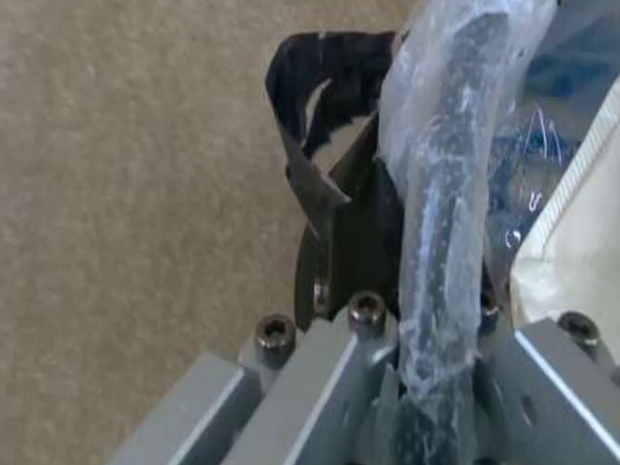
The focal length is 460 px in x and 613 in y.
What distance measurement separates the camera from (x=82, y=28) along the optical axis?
0.429 meters

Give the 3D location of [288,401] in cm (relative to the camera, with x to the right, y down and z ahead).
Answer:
(-0.3, 2.1, 7.9)

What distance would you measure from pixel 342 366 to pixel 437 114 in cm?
4.8

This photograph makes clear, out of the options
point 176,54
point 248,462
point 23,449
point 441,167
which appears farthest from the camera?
point 176,54

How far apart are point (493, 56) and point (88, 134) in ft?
1.254

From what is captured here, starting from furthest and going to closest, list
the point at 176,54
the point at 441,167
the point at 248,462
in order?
the point at 176,54, the point at 441,167, the point at 248,462

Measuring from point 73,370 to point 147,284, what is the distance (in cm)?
6.9

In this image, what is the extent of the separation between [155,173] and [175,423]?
352 mm

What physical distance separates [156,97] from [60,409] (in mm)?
205

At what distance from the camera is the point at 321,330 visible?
0.095 meters

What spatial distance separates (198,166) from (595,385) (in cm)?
37.2

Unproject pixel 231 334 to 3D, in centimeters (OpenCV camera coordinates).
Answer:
(-6.3, 6.2, 38.3)

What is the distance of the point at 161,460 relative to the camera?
0.234 ft

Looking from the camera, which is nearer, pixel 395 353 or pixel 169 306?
pixel 395 353

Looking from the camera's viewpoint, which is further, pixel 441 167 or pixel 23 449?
pixel 23 449

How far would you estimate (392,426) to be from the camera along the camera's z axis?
0.095 meters

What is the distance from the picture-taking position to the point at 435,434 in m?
0.091

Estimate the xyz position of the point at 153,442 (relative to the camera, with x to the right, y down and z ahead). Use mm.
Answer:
(-24, 24, 74)

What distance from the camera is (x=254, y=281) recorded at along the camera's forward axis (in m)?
0.395

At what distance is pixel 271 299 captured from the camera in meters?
0.393

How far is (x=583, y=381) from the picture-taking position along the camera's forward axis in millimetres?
76

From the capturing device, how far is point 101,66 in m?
0.422

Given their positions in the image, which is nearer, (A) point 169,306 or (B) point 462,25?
(B) point 462,25
